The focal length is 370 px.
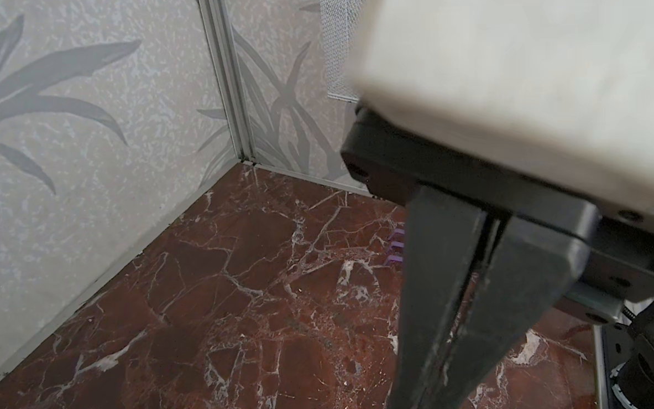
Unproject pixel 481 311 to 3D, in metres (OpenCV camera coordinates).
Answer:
(0.039, 0.025, 0.088)

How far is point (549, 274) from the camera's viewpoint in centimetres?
8.2

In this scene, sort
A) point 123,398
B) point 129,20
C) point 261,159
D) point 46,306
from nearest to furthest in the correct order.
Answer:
point 123,398 < point 46,306 < point 129,20 < point 261,159

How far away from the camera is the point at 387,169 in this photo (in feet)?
0.341

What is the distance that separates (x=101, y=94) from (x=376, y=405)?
1.854ft

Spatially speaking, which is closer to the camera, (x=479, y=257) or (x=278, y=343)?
(x=479, y=257)

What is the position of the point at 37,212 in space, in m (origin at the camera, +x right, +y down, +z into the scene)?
(-0.380, 0.015, 0.559)

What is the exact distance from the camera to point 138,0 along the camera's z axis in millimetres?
639

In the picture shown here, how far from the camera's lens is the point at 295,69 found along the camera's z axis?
0.751 m

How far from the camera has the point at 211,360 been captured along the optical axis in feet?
1.630

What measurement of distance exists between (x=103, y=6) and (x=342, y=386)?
1.916 ft

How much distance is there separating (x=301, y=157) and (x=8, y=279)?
521 mm

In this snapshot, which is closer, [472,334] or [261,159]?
[472,334]

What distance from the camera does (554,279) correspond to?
3.22 inches

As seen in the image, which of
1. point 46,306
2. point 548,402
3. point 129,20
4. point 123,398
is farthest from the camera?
point 129,20

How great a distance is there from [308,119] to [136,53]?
0.990 ft

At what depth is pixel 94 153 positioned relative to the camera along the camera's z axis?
0.616 metres

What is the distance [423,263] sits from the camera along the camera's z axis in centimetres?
9.5

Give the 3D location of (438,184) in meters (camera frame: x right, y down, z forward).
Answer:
(0.030, -0.005, 0.096)

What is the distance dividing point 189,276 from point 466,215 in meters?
0.586

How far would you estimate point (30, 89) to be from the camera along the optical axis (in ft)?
1.748

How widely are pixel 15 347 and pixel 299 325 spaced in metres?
0.381

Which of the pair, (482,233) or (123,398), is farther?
(123,398)
